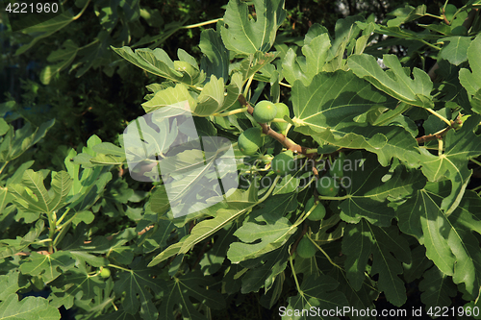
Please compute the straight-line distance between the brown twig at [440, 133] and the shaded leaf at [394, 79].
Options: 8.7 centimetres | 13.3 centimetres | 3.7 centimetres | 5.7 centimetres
13.3 centimetres
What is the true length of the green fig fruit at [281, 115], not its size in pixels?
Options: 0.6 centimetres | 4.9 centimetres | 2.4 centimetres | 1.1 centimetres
4.9 centimetres
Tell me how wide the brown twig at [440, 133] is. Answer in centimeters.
1.0 centimetres
